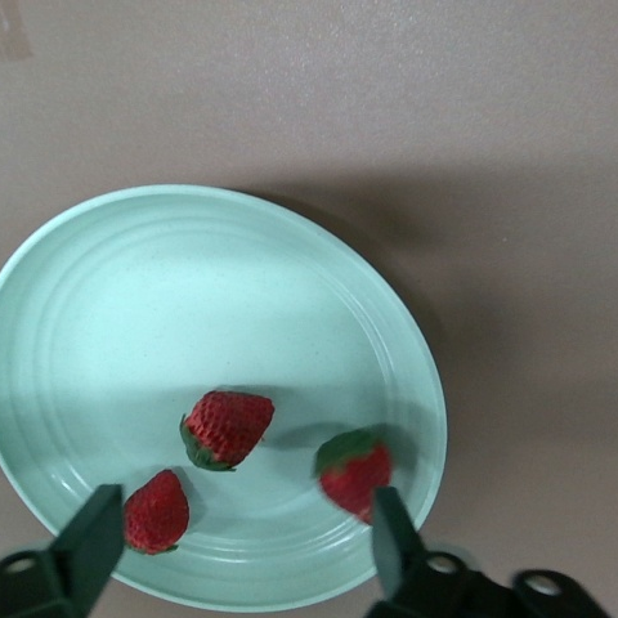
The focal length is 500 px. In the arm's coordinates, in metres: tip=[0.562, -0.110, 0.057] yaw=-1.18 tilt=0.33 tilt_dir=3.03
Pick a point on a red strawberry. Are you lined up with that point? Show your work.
Red strawberry: at (228, 421)
Where the gripper would land: (275, 416)
Gap right in the picture ≈ -0.015 m
Gap up in the picture ≈ 0.007 m
Picture right, in the arm's axes = (cos(yaw), sin(yaw)) = (cos(-1.18), sin(-1.18)) = (0.381, -0.925)
Picture up, in the arm's axes = (-sin(yaw), cos(yaw)) = (0.925, 0.381)
Move = gap right × picture right + gap up × picture up = -0.015 × (0.381, -0.925) + 0.007 × (0.925, 0.381) = (0.001, 0.017) m
Target = tip + move = (0.562, -0.110) + (0.001, 0.017) = (0.563, -0.093) m
Length of the move = √(0.001² + 0.017²) = 0.017 m
Lined up (within 0.02 m)? 0.017 < 0.02, so yes
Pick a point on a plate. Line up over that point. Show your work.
Plate: at (160, 295)
Where the gripper would land: (275, 416)
Gap right in the picture ≈ -0.050 m
Gap up in the picture ≈ 0.050 m
Picture right, in the arm's axes = (cos(yaw), sin(yaw)) = (cos(-1.18), sin(-1.18)) = (0.381, -0.925)
Picture up, in the arm's axes = (-sin(yaw), cos(yaw)) = (0.925, 0.381)
Move = gap right × picture right + gap up × picture up = -0.050 × (0.381, -0.925) + 0.050 × (0.925, 0.381) = (0.027, 0.065) m
Target = tip + move = (0.562, -0.110) + (0.027, 0.065) = (0.589, -0.045) m
Length of the move = √(0.027² + 0.065²) = 0.070 m
Lined up already (within 0.02 m)? 0.070 ≥ 0.02, so no
